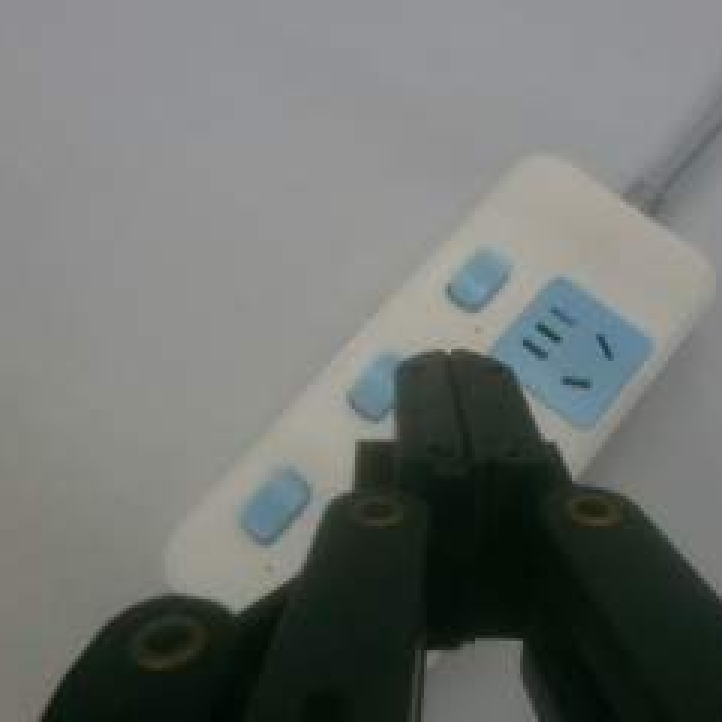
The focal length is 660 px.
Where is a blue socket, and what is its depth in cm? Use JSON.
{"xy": [573, 344], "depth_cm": 18.3}
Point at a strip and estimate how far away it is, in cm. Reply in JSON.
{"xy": [573, 227], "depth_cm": 19.6}
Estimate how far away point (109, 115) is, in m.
0.245
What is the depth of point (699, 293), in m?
0.188
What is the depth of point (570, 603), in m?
0.064
